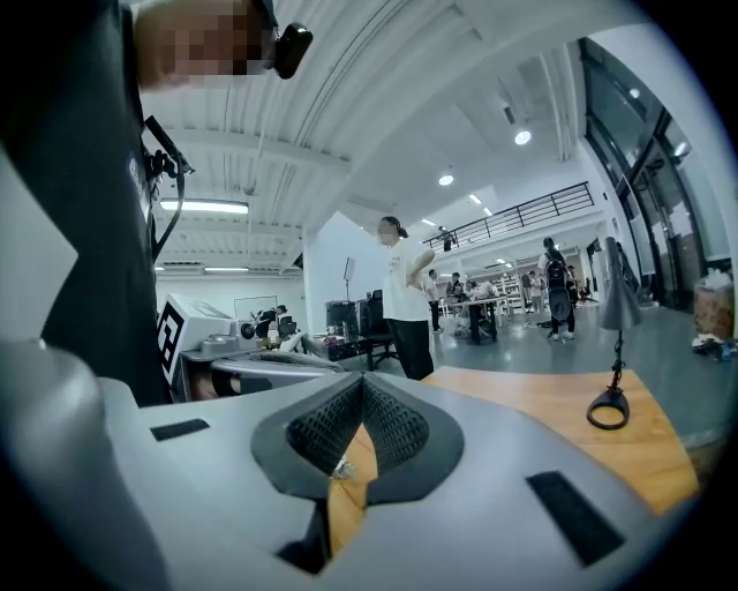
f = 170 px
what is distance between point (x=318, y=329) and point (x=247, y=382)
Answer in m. 3.26 meters
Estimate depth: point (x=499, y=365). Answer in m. 1.77 meters
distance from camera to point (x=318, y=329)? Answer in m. 3.18 meters
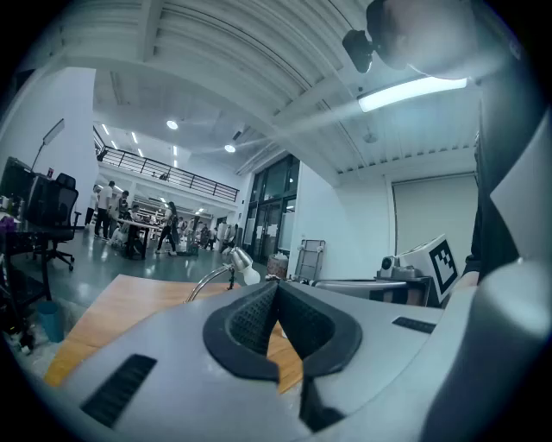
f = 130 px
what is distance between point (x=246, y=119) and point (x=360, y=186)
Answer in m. 2.51 meters
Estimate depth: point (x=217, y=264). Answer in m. 3.53 meters
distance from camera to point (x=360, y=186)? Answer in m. 2.46 meters
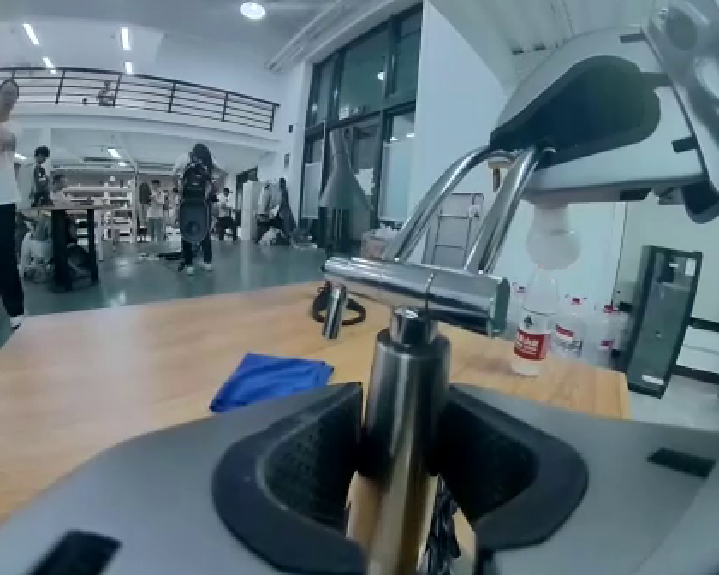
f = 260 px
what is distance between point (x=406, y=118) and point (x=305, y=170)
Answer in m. 2.62 meters
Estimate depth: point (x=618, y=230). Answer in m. 1.58 meters
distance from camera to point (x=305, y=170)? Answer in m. 5.20 meters
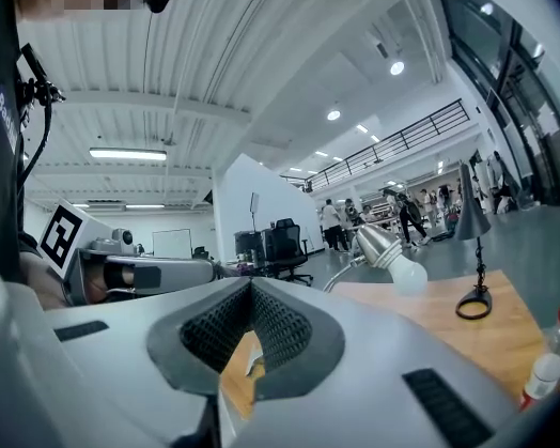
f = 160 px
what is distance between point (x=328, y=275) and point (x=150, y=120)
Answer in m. 3.73 meters
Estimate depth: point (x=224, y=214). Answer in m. 3.30 meters
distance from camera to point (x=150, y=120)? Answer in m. 1.45 meters
